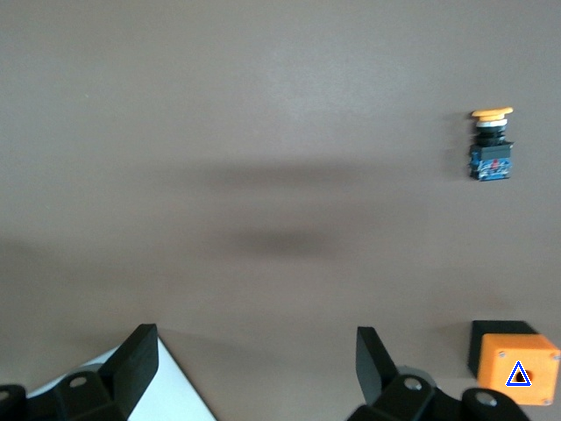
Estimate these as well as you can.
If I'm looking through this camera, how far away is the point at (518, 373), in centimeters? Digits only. 41.9
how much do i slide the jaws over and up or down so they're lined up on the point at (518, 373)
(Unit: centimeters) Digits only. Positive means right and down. 30.7, 17.0
